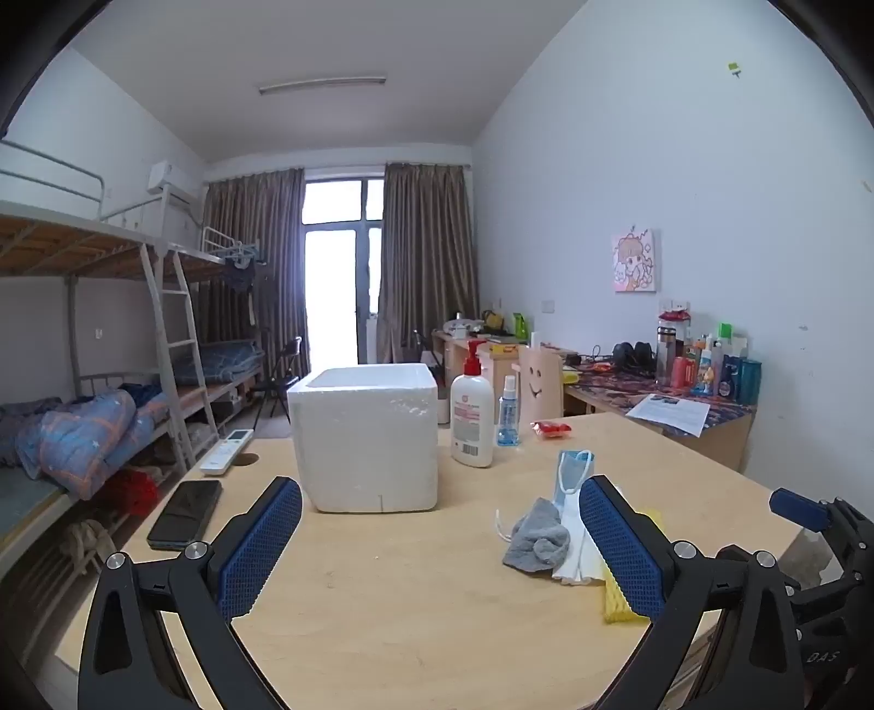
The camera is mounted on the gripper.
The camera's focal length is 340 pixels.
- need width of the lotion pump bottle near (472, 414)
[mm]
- about 69 millimeters
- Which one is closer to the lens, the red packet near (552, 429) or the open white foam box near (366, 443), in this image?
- the open white foam box
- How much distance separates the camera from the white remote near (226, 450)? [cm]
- about 51.1 centimeters
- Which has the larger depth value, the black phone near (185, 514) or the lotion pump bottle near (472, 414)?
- the lotion pump bottle
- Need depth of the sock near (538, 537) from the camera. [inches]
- about 11.7 inches
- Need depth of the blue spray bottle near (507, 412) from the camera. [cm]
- about 60.2 centimeters
